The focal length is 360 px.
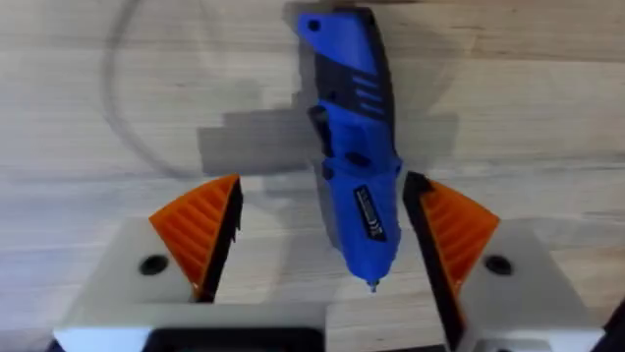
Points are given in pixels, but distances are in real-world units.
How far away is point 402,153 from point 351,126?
0.246ft

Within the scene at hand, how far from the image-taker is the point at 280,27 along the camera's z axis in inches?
8.61

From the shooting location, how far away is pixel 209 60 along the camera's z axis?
22.1 centimetres

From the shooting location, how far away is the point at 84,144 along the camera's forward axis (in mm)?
234

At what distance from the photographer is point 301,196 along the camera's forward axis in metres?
0.28

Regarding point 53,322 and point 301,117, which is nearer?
point 301,117

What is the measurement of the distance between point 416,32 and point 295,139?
0.350 ft

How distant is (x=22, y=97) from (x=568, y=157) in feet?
1.31

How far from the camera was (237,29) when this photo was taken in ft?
0.71

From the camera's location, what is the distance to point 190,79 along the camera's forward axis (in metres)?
0.23

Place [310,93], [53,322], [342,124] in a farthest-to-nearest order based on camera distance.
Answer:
1. [53,322]
2. [310,93]
3. [342,124]

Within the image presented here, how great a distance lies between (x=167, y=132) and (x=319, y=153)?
10.5 centimetres

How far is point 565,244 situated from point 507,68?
0.21 metres

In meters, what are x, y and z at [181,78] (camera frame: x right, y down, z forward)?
(-0.082, -0.061, 0.224)

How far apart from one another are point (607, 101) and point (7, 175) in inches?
17.26

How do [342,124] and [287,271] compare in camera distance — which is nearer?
[342,124]

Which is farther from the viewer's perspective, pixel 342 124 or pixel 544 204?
pixel 544 204

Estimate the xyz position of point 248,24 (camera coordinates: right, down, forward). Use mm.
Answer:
(-39, -91, 215)

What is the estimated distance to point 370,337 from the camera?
377mm

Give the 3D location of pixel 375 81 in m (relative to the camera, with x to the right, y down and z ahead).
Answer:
(0.036, -0.055, 0.205)

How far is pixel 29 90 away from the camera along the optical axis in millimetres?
215

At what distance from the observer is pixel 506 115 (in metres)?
0.27

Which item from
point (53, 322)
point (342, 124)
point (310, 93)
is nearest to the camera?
point (342, 124)
